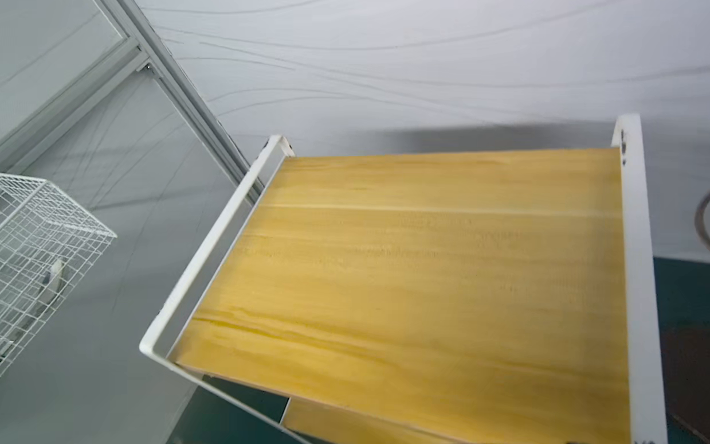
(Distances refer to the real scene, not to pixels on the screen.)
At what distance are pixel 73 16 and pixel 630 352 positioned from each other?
0.68 metres

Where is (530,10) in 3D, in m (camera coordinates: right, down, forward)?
(0.171, -0.189, 0.378)

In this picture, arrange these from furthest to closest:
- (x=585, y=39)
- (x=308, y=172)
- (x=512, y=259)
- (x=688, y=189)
(x=688, y=189)
(x=585, y=39)
(x=308, y=172)
(x=512, y=259)

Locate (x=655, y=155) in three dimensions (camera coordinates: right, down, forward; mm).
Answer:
(350, -71, 432)

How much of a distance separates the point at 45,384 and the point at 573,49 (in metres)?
0.74

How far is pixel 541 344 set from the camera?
190 mm

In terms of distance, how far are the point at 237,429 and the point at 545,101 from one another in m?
0.61

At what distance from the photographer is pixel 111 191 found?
58.3 cm

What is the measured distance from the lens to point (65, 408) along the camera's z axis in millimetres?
547

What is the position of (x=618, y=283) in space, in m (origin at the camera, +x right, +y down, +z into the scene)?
(0.140, 0.030, 0.194)

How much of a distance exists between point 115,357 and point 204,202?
0.885ft

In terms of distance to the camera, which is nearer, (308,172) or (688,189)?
(308,172)

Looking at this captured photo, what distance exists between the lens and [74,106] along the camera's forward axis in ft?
1.75

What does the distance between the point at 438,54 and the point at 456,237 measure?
0.28 m

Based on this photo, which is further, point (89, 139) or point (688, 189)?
point (89, 139)

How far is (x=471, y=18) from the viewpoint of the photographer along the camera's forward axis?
408 millimetres

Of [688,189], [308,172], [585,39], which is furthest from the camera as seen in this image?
[688,189]

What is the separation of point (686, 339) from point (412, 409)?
0.45 m

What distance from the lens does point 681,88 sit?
370 millimetres

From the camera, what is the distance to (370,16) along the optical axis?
17.80 inches

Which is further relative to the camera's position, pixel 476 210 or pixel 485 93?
pixel 485 93

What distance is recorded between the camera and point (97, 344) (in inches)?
22.77

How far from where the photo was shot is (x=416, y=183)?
0.30 metres
